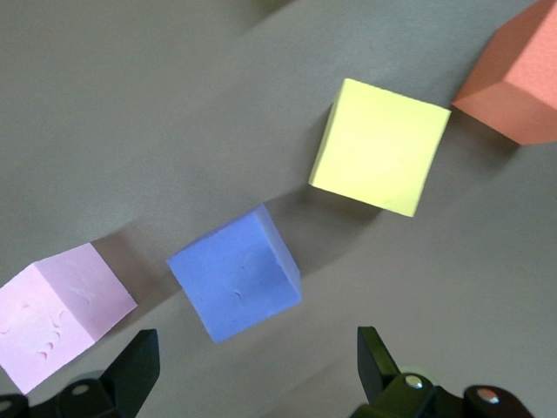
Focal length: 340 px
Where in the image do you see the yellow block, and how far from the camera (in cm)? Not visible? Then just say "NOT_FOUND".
(x=381, y=145), 18.5 cm
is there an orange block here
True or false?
true
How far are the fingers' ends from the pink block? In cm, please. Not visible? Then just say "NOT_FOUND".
13.3
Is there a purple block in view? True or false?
true
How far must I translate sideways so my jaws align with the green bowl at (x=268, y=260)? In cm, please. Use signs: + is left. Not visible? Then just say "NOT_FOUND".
NOT_FOUND
